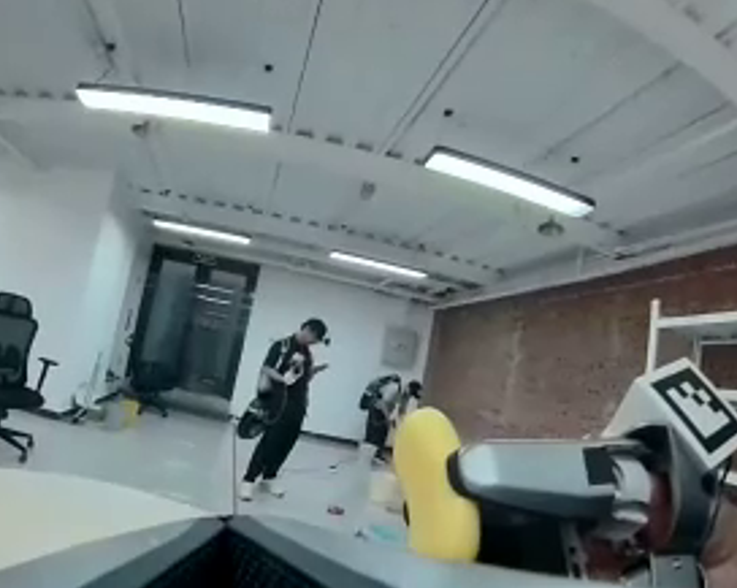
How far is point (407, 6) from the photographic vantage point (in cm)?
190.3

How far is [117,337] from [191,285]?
1126 millimetres

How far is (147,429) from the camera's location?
4.007m

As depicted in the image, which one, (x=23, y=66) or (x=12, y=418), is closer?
(x=23, y=66)

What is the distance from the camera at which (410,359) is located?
235.01 inches

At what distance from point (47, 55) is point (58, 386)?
10.180 feet

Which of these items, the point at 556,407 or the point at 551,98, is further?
the point at 556,407

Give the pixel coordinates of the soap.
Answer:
(424, 478)

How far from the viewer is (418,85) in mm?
2486

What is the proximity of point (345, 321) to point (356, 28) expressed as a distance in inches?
155.58

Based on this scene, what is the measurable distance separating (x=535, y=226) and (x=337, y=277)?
2.493 metres

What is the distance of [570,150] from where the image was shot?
9.525ft

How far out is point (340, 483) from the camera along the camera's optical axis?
4171 millimetres

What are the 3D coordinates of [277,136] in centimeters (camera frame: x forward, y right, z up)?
(310.6, -65.4, 124.6)

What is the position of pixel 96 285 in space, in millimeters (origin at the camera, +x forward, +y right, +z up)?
(3583, -2752, 126)

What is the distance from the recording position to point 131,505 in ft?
2.463

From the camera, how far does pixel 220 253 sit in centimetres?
490.8
